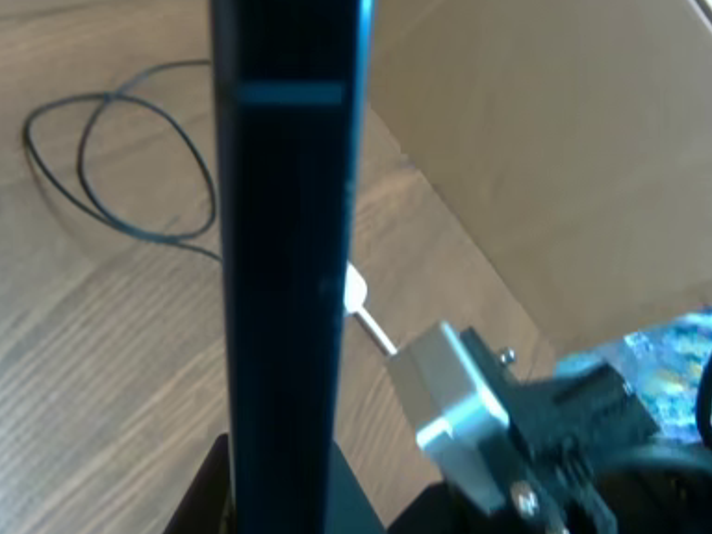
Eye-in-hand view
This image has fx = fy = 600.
Find the depth of the surface at column 329, row 479. Use inches.
Approximately 2.7 inches.
Find the depth of the surface at column 514, row 134. Use inches.
Approximately 37.4 inches.
Find the depth of the surface at column 86, row 394. Use inches.
Approximately 18.0 inches.
Find the depth of the surface at column 531, row 423. Use inches.
Approximately 6.4 inches.
Find the depth of the surface at column 156, row 228. Use inches.
Approximately 22.7 inches.
